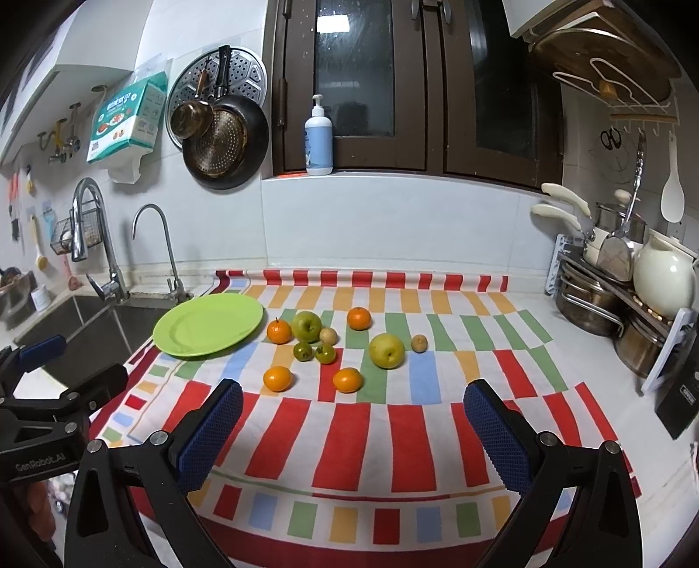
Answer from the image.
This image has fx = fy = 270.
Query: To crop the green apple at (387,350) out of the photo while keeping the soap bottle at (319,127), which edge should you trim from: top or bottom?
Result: bottom
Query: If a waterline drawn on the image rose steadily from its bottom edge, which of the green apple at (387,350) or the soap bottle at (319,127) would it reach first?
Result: the green apple
